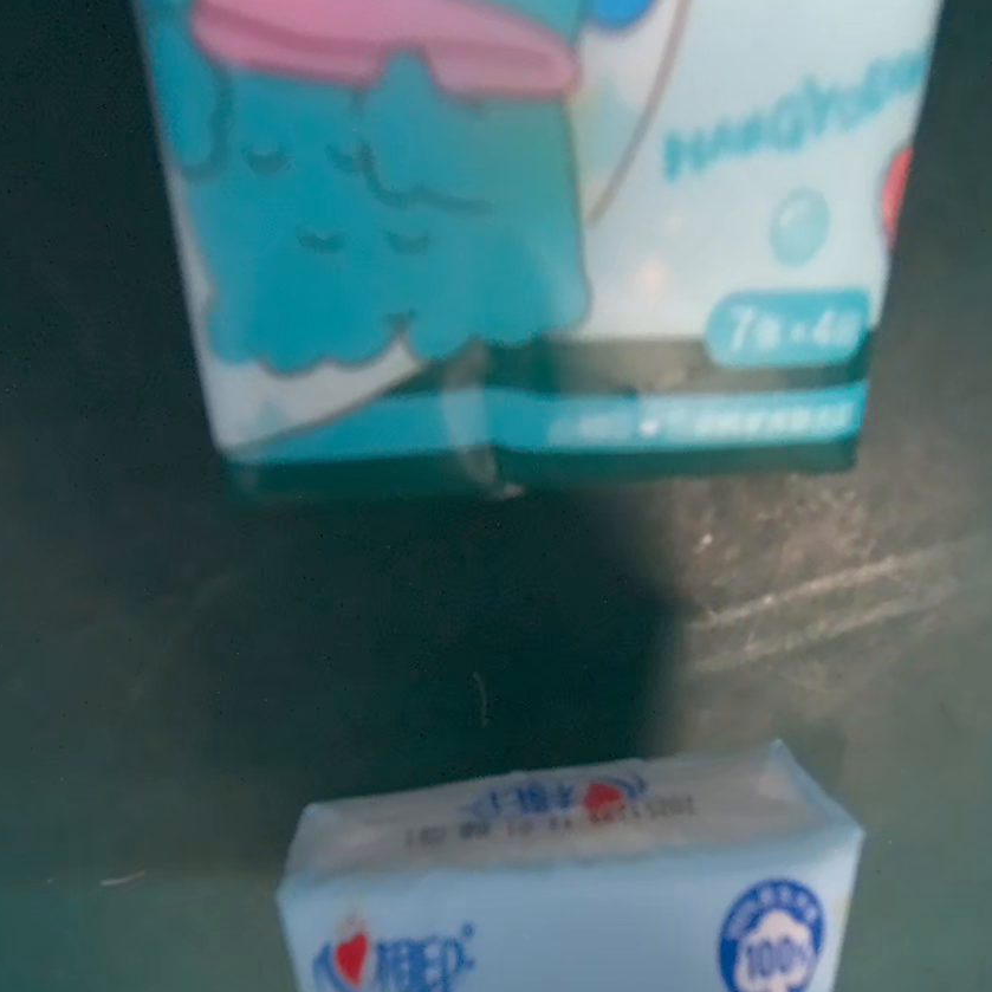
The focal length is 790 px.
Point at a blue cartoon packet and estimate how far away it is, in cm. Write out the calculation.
Pixel: (539, 97)
Endpoints: (164, 174), (905, 174)
Apparent size = 905 - 164 = 741 px
Real size: about 4.7 cm
Distance from the camera = focal length * real size / apparent size = 790 * 4.7 / 741 = 5.0 cm
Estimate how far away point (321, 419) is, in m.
0.06
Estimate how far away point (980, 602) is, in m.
0.10
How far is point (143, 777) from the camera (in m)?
0.10
